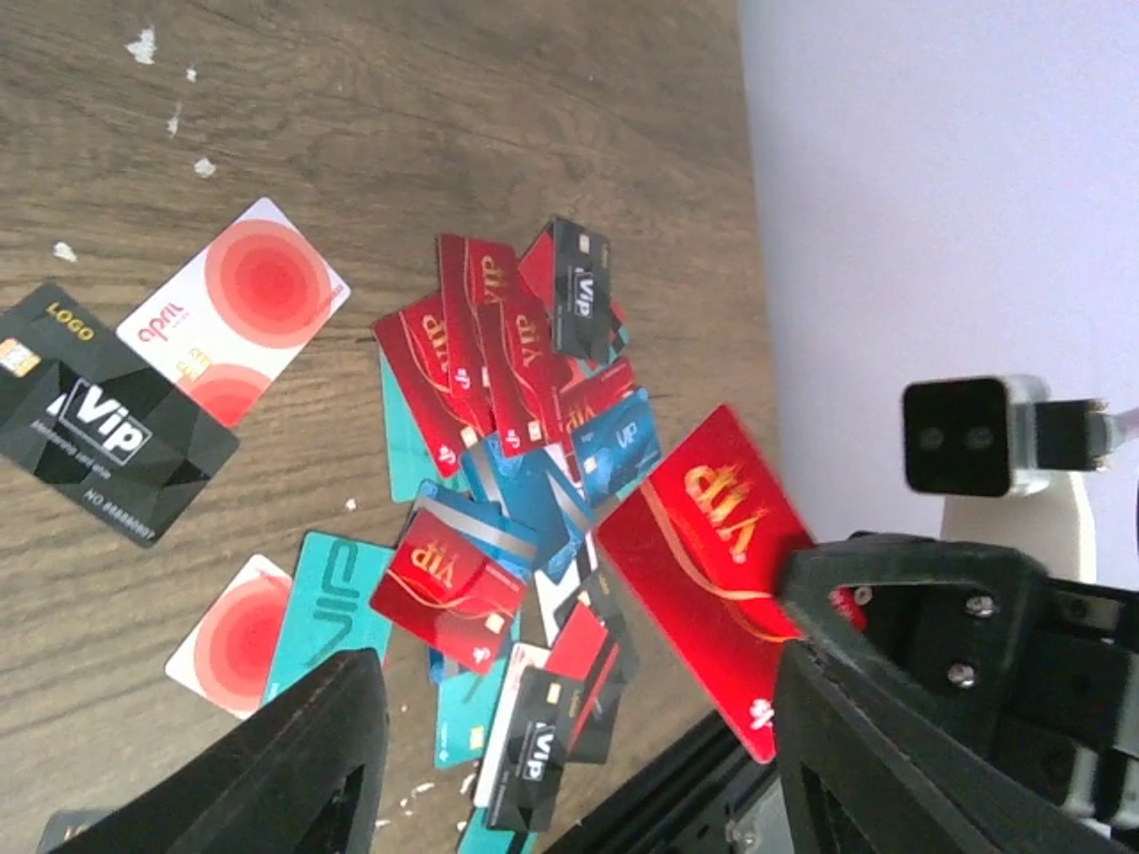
the red VIP card seen at [445, 591] breadth (centimeters) = 5
the red circle seen at [267, 280] / the red VIP card seen at [445, 591] distance (centimeters) = 17
the red VIP card seen at [445, 591]/the red circle seen at [267, 280] farther from lens = red VIP card
